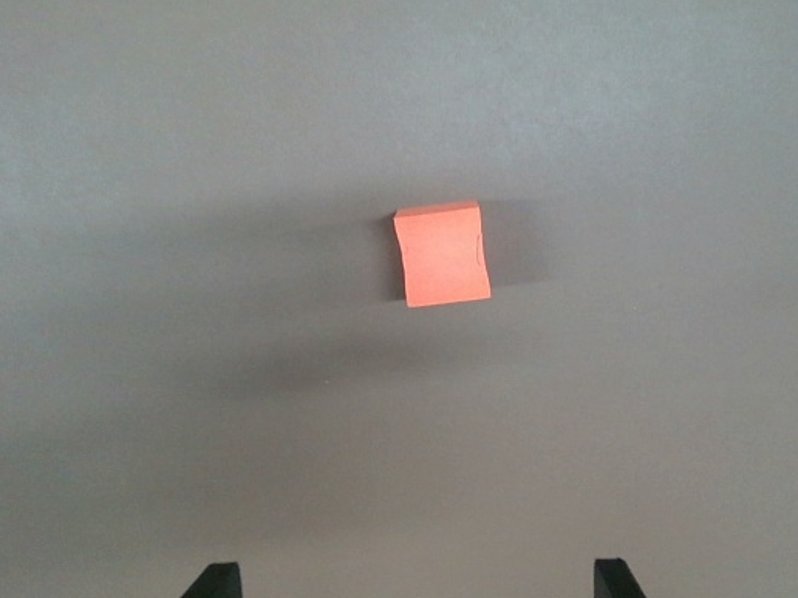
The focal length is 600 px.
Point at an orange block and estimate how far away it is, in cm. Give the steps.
Position in the image: (439, 237)
Edges: (436, 206), (449, 301)
Size in pixels = √((449 - 436)² + (301 - 206)²) = 96 px
Real size ≈ 6.6 cm
Distance = focal length × real size / size in pixels = 600 × 6.6 / 96 = 41.2 cm
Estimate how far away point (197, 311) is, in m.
0.471
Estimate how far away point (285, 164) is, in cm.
43.9
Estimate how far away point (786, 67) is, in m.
0.424
